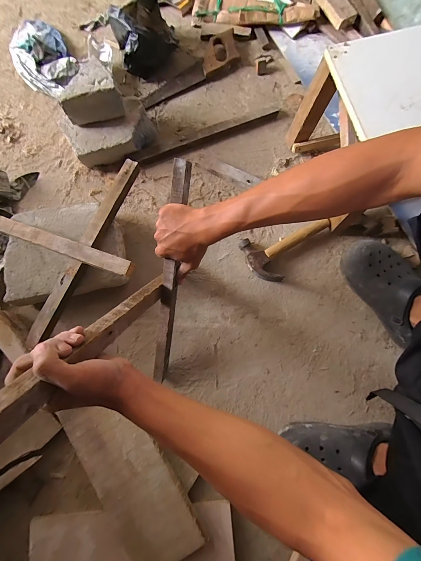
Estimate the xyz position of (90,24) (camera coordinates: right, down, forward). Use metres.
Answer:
(-0.352, -0.749, 0.739)

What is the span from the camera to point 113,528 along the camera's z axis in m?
0.483

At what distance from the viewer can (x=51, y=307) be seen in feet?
1.655

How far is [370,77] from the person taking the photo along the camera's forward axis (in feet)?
1.466

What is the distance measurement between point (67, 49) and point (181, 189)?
72.4 cm

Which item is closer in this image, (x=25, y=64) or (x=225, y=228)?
(x=225, y=228)

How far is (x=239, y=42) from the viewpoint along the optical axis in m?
0.737

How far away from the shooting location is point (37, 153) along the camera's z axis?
0.674 meters

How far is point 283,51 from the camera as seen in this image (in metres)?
0.721

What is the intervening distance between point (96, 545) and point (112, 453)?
17.5cm

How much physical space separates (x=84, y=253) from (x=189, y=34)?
74.6 cm

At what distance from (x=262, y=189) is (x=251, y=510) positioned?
35.6cm

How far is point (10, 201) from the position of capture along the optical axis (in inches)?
25.10

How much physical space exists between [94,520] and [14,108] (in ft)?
3.368

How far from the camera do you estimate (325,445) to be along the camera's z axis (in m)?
0.471

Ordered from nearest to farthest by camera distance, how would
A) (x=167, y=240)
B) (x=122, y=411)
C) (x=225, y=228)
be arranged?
(x=122, y=411) < (x=225, y=228) < (x=167, y=240)

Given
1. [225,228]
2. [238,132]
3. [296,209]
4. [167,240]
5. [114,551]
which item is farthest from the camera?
[238,132]

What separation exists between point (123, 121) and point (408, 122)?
0.592 metres

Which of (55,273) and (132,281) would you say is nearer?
(55,273)

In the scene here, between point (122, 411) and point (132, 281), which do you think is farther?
point (132, 281)

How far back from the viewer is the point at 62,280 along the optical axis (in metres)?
0.515

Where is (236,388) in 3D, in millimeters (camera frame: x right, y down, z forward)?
(58, 240, 560)

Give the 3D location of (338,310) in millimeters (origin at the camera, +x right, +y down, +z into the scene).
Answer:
(299, 70, 588)
